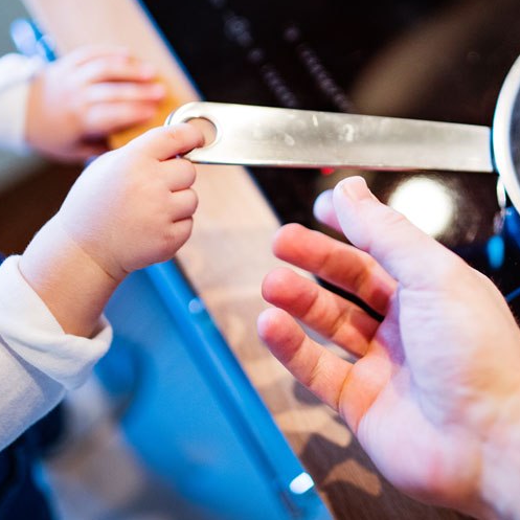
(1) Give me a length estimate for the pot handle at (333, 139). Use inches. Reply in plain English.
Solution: I'd put the pot handle at (333, 139) at 6.0 inches.
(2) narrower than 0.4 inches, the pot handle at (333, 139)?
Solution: No
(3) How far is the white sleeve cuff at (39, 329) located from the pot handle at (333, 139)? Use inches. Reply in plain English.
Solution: About 6.4 inches apart.
